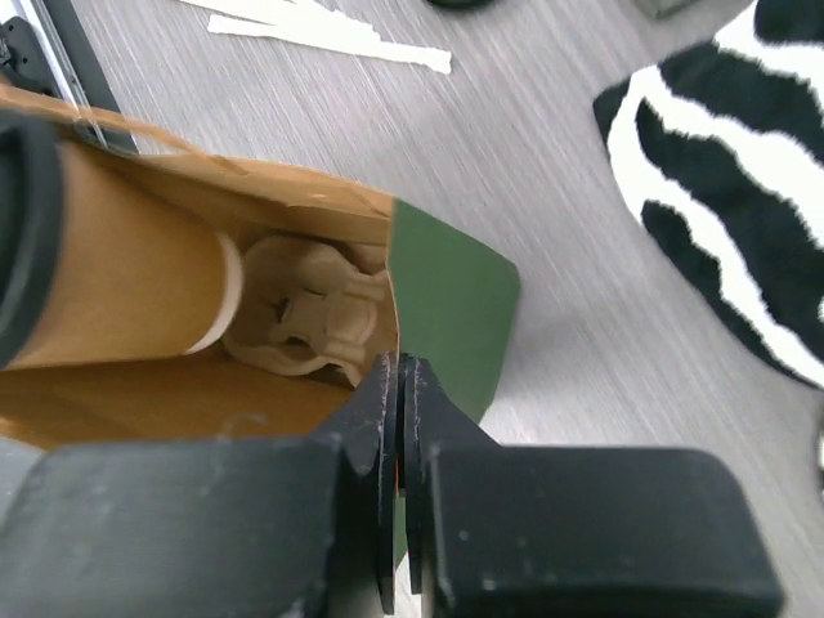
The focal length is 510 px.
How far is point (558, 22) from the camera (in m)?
0.41
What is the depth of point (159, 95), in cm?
47.8
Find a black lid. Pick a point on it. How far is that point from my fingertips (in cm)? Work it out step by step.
Where the fingertips would meet: at (404, 369), depth ≈ 14.9 cm
Black lid: at (30, 157), depth ≈ 13.6 cm
Forward = object depth - fingertip depth = 13.6 - 14.9 = -1.3 cm
Right of the fingertips ≈ -10.2 cm
Down from the fingertips ≈ -5.9 cm
Total distance = √(forward² + right² + down²) = √((-1.3)² + (-10.2)² + (-5.9)²) = 11.9 cm
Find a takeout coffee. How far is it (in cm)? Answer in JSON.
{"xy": [116, 276], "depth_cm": 15.9}
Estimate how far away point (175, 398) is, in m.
0.24
